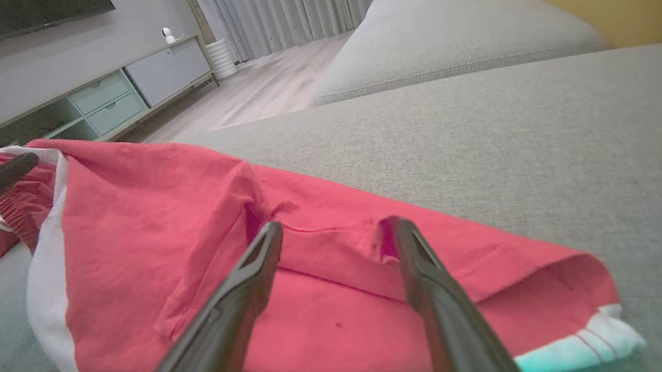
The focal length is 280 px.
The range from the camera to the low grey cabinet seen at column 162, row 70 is 236 centimetres.
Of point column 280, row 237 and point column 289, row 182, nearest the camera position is point column 280, row 237.
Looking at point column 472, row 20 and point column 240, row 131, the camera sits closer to point column 240, row 131.
